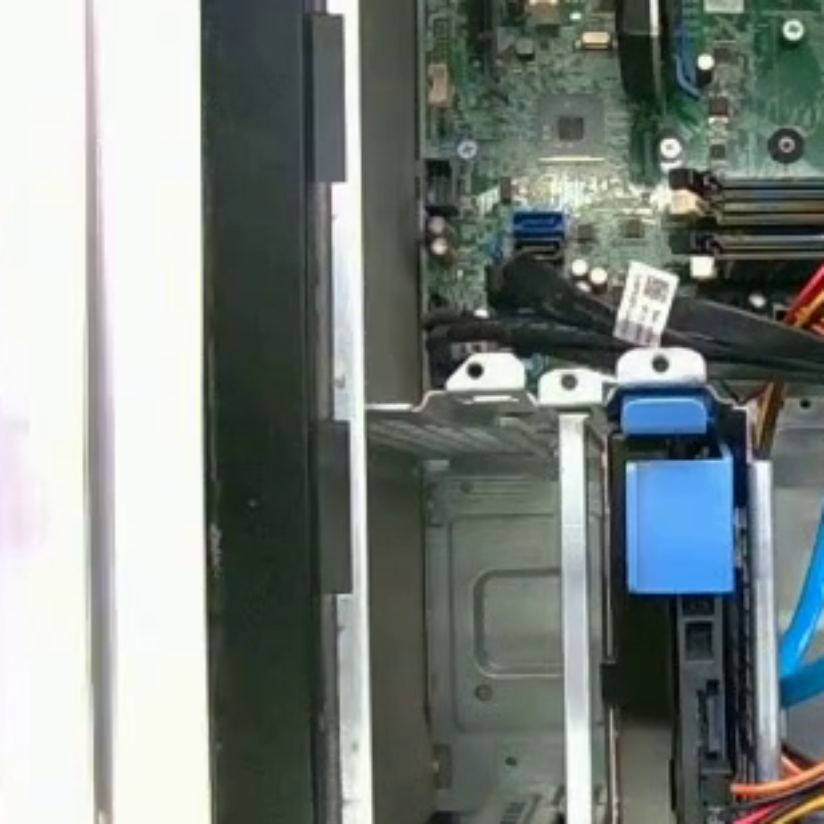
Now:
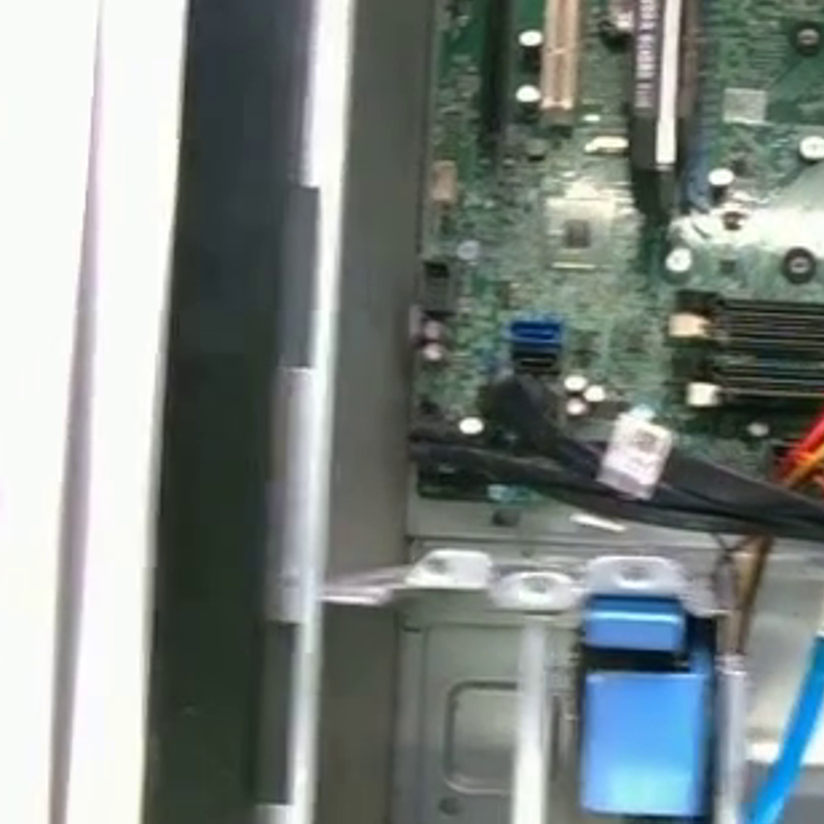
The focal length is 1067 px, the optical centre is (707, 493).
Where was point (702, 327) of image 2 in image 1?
[697, 205]
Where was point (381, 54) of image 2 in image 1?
out of view
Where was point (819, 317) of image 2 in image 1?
[810, 191]
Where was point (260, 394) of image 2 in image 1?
[298, 198]
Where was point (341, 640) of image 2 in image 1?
[374, 511]
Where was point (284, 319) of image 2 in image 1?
[318, 137]
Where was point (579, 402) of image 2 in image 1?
[585, 283]
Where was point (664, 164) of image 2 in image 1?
[654, 31]
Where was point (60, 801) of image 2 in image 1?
[104, 715]
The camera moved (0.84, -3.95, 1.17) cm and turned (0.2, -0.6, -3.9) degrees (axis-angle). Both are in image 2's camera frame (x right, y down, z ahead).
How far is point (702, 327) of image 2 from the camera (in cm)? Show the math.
Match in image 1: (697, 205)
Lens distortion: small
With the camera's turn undone = (697, 205) rotated by (-0.2, 0.6, 3.9) degrees = (728, 209)
Shift in y = 209 - 327 = -118 px
Pixels from centre = 209 - 493 = -284 px
Depth = (focal length × move down - pixels from centre × move ahead) / shift = (1067 × (-3.95) - (-284) × 1.17) / (-118) = (-4214.65 - (-332.28)) / (-118) = -3882.37 / (-118) = 32.9 cm
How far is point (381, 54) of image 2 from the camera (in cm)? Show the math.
Match in image 1: out of view, so can't triangulate
Estimated depth ≈ 28.2 cm
